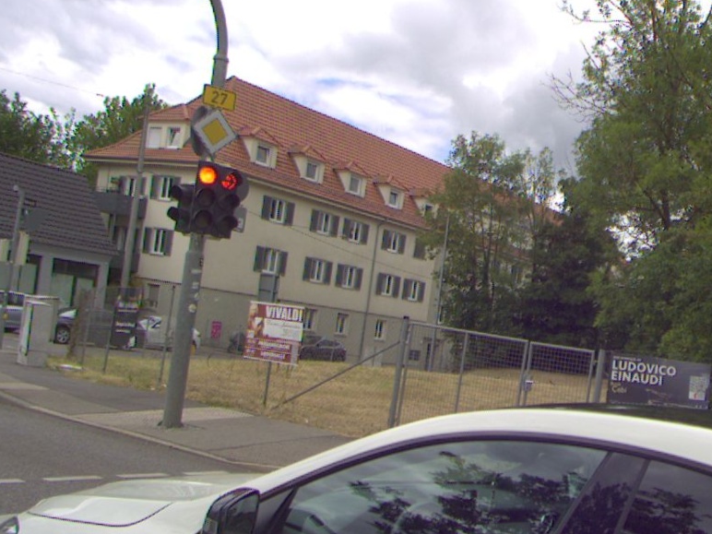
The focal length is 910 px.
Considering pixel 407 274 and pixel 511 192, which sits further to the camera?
pixel 407 274

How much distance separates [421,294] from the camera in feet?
215

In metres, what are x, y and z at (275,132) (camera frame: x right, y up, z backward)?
(-4.53, 7.73, -58.23)

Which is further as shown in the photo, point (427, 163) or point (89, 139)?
point (427, 163)

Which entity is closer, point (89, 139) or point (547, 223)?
point (547, 223)

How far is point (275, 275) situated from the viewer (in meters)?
51.9

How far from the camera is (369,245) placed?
6123cm

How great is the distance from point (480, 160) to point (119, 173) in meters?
22.8

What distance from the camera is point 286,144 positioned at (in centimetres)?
5832

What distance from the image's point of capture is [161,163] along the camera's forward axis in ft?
174

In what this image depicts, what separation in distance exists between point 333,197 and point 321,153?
4007 millimetres

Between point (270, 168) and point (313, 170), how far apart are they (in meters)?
3.56

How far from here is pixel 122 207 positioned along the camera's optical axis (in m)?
53.3

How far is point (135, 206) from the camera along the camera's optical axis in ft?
158

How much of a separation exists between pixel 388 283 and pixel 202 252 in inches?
613

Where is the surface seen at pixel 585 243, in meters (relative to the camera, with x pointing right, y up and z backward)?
(11.78, 1.26, -46.04)

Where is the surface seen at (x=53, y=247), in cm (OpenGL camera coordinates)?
(-1338, 69, -4536)

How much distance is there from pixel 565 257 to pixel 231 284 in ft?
62.6

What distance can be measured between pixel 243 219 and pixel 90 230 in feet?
122

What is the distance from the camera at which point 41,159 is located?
5437cm

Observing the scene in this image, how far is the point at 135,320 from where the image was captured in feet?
55.5

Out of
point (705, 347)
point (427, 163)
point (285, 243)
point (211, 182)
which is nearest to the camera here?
point (705, 347)

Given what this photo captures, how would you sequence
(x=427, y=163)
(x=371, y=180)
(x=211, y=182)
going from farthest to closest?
(x=427, y=163), (x=371, y=180), (x=211, y=182)
